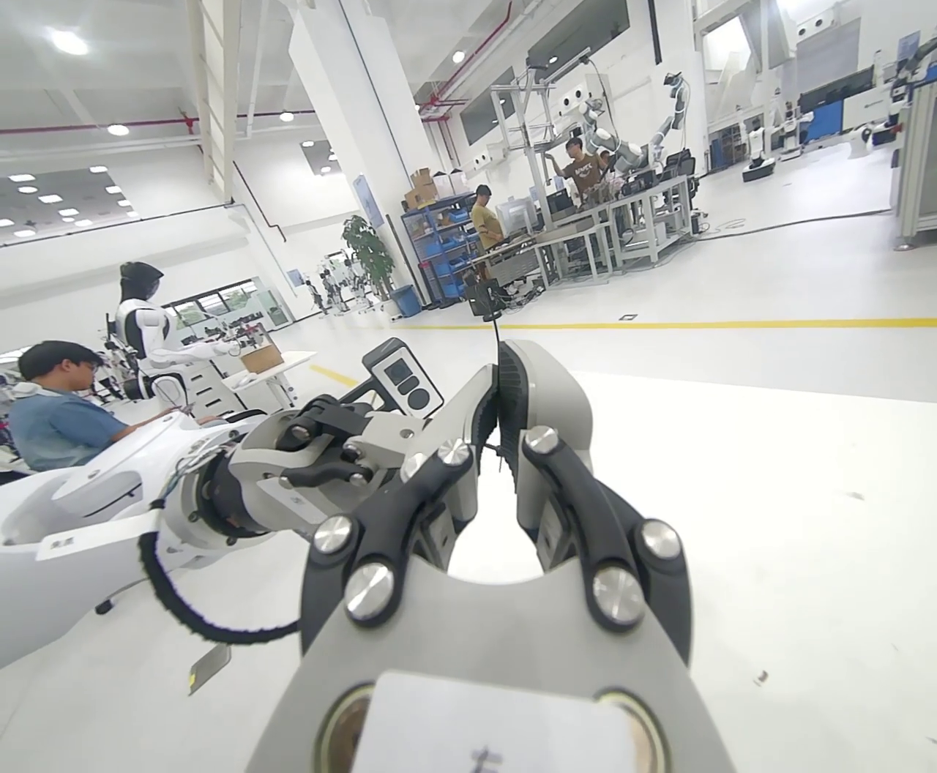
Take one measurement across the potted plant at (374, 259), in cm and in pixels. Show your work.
Real size ≈ 127.8 cm
Opposite edges: (349, 219), (392, 287)
Size in the image = √((392 − 349)² + (287 − 219)²) = 80 px
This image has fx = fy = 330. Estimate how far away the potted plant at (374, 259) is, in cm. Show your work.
Distance from the camera = focal length × real size ÷ size in the image = 330 × 127.8 ÷ 80 = 527.2 cm
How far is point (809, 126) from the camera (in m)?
4.768
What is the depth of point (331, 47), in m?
4.187
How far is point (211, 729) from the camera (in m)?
0.971
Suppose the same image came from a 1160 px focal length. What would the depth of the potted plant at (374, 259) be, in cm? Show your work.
Distance from the camera = focal length × real size ÷ size in the image = 1160 × 127.8 ÷ 80 = 1853.1 cm
